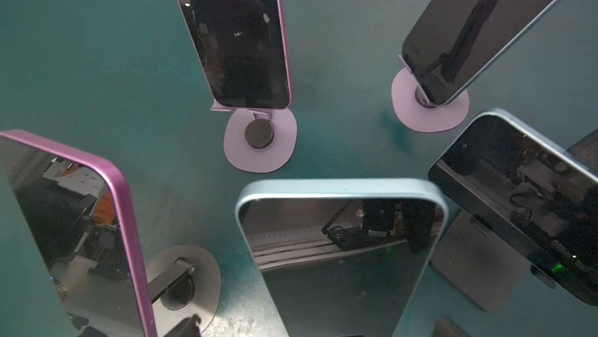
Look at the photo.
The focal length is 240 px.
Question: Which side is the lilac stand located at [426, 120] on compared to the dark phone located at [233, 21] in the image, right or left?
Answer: right

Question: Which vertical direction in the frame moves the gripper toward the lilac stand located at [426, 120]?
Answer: up

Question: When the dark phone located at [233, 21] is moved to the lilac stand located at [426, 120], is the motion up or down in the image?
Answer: down

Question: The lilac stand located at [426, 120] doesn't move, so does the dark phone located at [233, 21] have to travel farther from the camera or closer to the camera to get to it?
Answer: farther

